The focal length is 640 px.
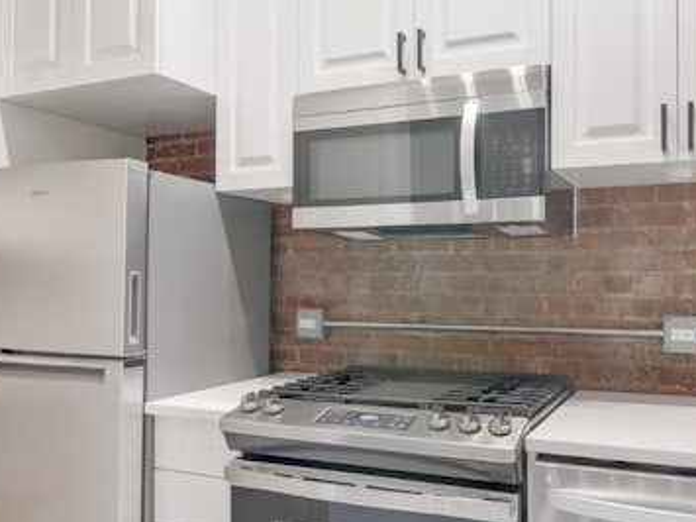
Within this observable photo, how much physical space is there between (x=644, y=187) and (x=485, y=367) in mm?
804

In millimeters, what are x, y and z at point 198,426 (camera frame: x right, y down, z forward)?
(-425, 487, 1926)

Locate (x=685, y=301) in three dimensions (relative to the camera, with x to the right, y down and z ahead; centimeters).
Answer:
(105, 12, 185)

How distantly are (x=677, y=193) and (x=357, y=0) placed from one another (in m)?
1.15

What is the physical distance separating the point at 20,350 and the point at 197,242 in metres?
0.62

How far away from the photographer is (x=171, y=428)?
198cm

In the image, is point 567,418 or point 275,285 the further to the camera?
point 275,285

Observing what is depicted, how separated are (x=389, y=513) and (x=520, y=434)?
395 mm

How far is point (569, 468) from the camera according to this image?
1.35 metres

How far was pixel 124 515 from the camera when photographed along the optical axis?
1.91 metres

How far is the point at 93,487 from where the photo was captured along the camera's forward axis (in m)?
1.95

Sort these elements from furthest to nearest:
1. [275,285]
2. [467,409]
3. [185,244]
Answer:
[275,285] → [185,244] → [467,409]

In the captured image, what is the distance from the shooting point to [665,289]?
188cm

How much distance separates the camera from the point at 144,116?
8.60ft

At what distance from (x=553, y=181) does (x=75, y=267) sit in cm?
142

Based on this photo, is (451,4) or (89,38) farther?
(89,38)

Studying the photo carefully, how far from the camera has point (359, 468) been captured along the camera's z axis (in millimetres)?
1610

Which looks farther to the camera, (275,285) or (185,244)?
(275,285)

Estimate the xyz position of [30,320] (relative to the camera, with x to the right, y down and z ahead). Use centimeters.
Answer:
(-95, 19, 210)

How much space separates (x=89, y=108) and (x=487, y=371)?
5.74 feet

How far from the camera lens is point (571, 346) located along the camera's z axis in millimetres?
2030

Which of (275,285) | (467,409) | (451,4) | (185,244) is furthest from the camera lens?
(275,285)

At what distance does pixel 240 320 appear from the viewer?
7.94ft
